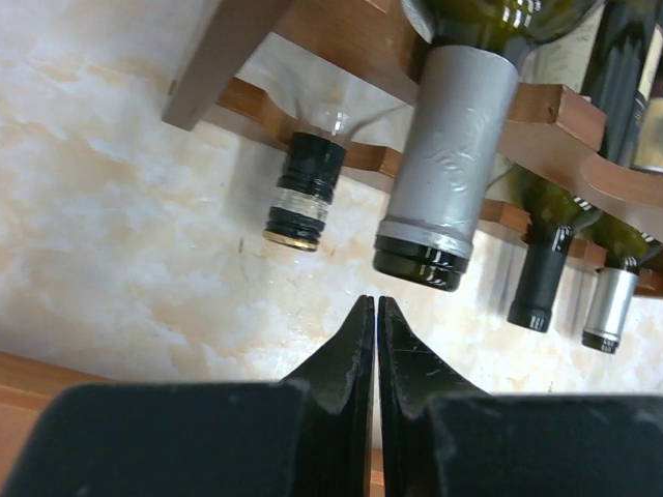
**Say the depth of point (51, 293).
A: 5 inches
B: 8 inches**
B

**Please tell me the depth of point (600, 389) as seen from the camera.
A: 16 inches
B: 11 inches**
A

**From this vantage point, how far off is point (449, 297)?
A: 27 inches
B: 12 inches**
B

